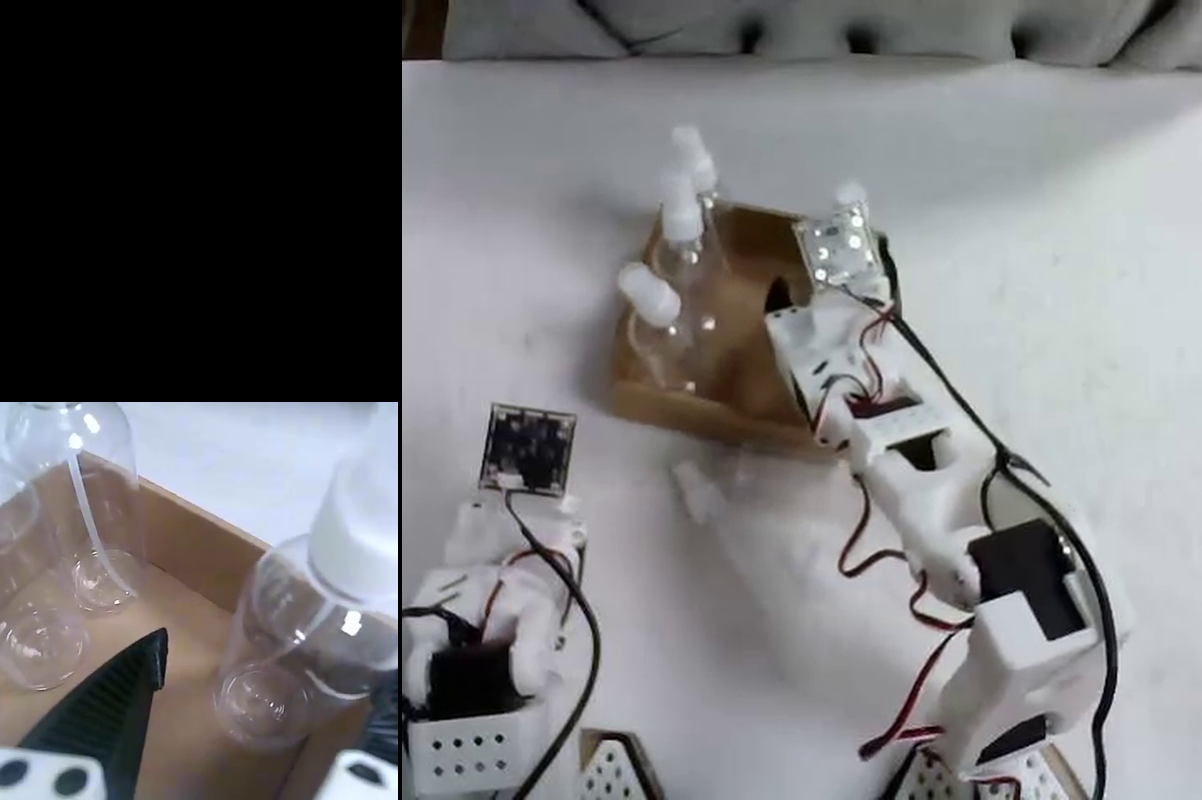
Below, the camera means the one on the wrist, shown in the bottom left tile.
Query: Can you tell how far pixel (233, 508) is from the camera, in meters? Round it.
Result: 0.24
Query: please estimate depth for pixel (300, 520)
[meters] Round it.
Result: 0.23
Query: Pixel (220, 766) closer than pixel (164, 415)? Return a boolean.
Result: True
